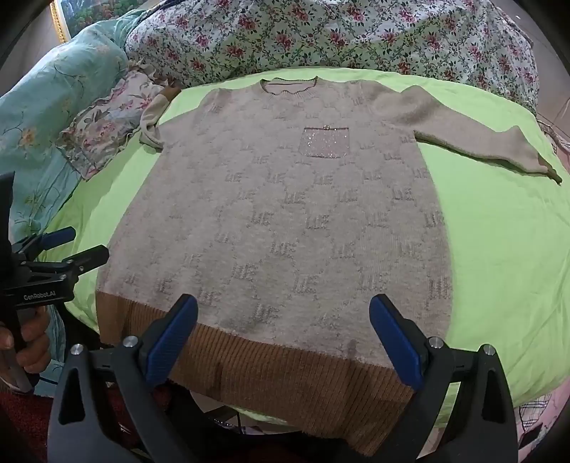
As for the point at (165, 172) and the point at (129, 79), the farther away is the point at (129, 79).
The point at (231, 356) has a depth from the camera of 16.9 cm.
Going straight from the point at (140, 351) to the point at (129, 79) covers 86.4 cm.
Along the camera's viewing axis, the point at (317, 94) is 40.3 cm out.
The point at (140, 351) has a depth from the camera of 6.0 cm.
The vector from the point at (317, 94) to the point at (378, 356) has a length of 48.2 cm.
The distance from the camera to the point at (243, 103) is 42.7 cm.
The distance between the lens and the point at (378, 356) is 14.6 cm.
